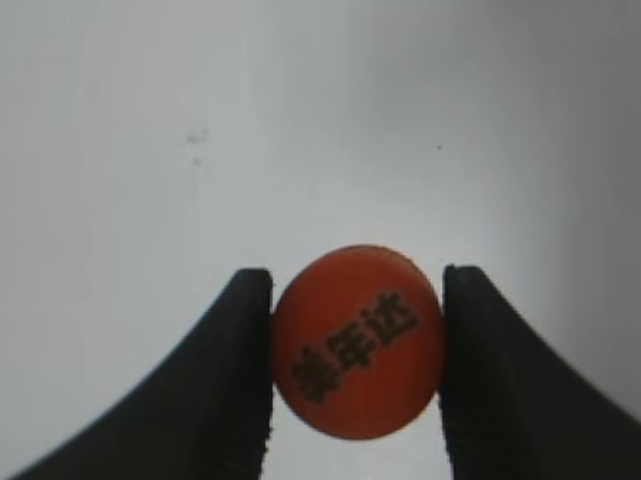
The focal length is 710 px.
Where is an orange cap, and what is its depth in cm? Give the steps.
Pixel: (356, 322)
Opposite edges: (357, 245), (357, 438)
Size in pixels = 438 - 245 = 193 px
Real size: about 2.9 cm
Distance from the camera = focal length * real size / size in pixels = 710 * 2.9 / 193 = 10.7 cm
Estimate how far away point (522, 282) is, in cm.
22.9
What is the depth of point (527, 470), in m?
0.07
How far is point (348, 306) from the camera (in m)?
0.11
